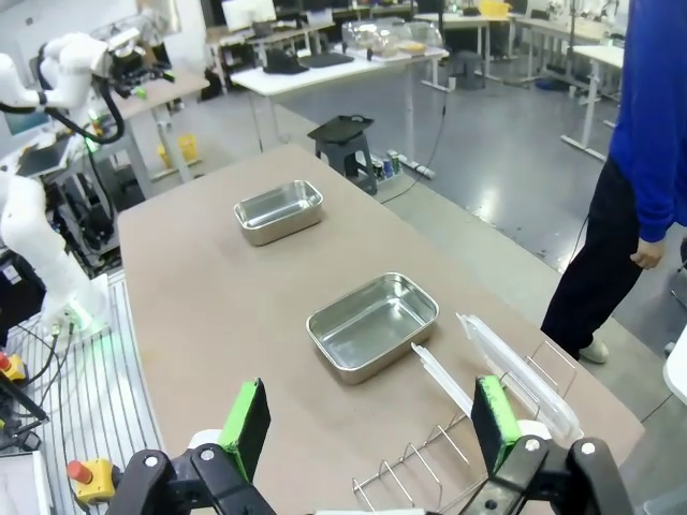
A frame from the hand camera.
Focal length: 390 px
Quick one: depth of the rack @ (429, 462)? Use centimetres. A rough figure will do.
About 46 cm.
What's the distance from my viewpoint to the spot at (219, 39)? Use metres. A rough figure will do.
About 3.85 m.
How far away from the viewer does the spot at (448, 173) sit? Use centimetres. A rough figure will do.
About 272 cm.
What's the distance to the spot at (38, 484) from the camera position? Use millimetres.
About 502 mm.
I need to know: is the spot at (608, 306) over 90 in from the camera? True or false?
False.
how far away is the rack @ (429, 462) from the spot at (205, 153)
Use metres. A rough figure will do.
About 3.31 m.
